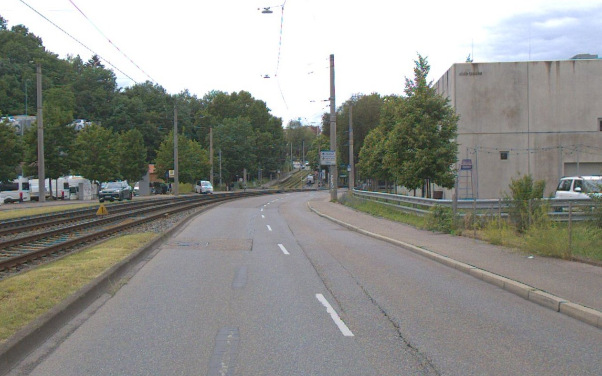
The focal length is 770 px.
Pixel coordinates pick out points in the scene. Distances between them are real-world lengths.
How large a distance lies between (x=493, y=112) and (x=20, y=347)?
38803mm

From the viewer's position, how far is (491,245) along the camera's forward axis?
733 inches

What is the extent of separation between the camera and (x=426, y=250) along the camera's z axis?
57.6 ft

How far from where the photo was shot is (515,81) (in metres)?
42.0

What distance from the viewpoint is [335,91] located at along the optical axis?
61.4m

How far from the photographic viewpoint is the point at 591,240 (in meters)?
19.6

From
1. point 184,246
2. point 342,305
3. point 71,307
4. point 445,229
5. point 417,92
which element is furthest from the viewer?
point 417,92

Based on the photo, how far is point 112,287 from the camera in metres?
10.9

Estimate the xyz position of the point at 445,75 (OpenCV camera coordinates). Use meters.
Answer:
(8.54, -6.41, 46.56)

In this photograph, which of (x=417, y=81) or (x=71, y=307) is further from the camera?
(x=417, y=81)

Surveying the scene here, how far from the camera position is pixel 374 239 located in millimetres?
22282

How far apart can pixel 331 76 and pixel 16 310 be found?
178 feet

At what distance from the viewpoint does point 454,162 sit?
3693 cm

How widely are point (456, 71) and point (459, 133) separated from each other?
6.15m

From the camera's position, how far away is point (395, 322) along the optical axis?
886cm

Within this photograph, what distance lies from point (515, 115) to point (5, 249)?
3150cm

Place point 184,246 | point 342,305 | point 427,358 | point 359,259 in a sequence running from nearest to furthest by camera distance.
point 427,358 < point 342,305 < point 359,259 < point 184,246

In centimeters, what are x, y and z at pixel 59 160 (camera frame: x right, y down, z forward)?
(-2184, -242, 6839)

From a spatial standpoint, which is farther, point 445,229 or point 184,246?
point 445,229

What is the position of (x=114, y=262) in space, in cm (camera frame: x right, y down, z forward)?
(-315, 121, 1290)

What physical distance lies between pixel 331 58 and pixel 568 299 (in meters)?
52.2

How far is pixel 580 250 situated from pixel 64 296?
12138mm
